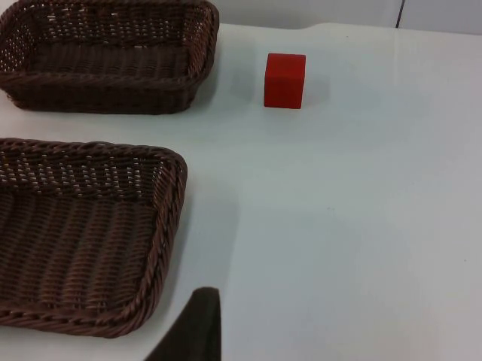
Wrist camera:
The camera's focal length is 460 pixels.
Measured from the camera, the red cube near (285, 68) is 57.2 centimeters away.
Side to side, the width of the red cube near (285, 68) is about 4.7 centimeters.
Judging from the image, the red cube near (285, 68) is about 6.7 centimeters long.
